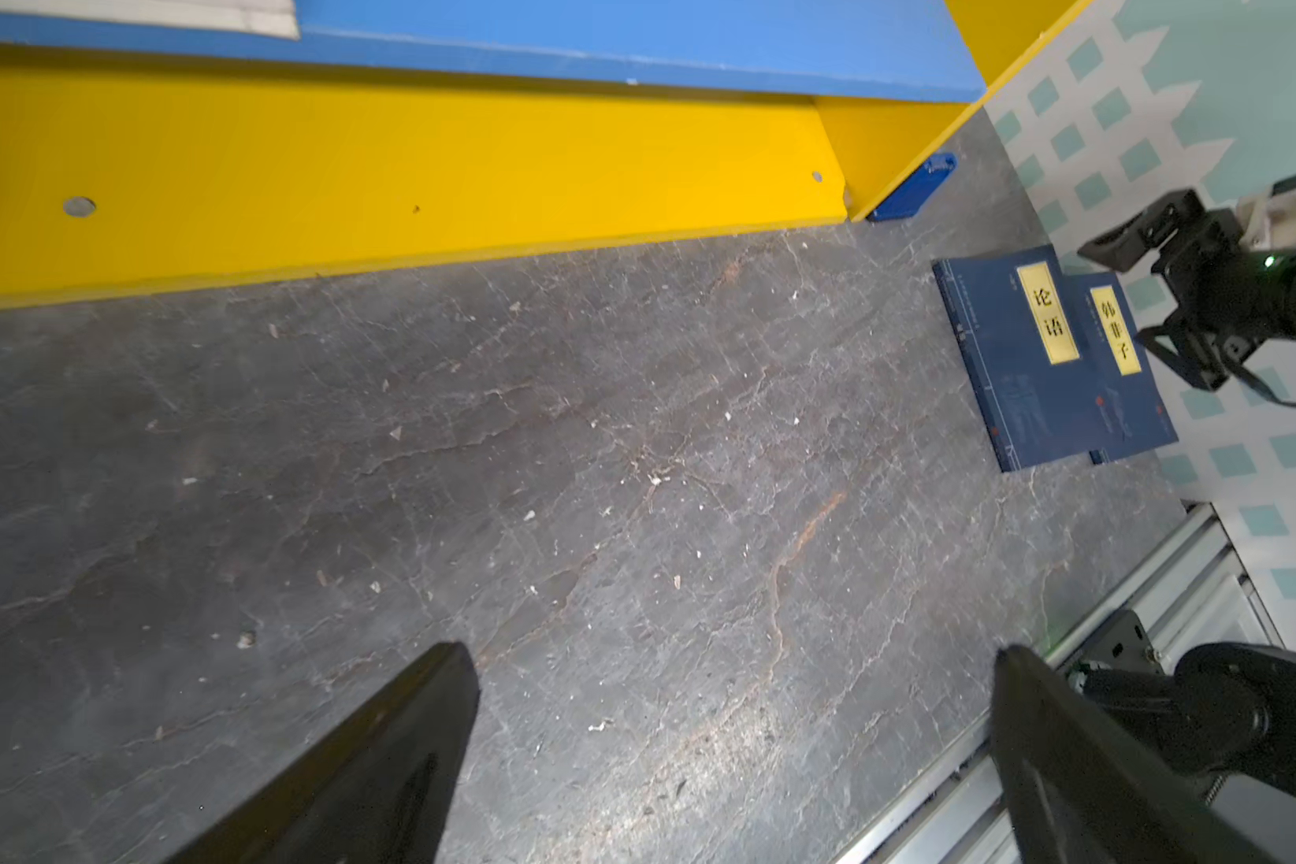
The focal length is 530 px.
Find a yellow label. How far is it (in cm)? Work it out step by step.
Position in the image: (1036, 281)
Opposite edges: (1030, 265), (1065, 362)
Span in pixels = sqrt((1065 - 1030)^2 + (362 - 265)^2) = 103 px
Physical span: about 9.2 cm
Distance = focal length * physical span / span in pixels = 530 * 9.2 / 103 = 47.3 cm
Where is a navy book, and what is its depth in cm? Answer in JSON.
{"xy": [1062, 396], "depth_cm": 47.8}
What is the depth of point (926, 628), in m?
0.361
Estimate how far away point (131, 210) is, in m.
0.237
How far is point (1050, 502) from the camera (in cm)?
45.6
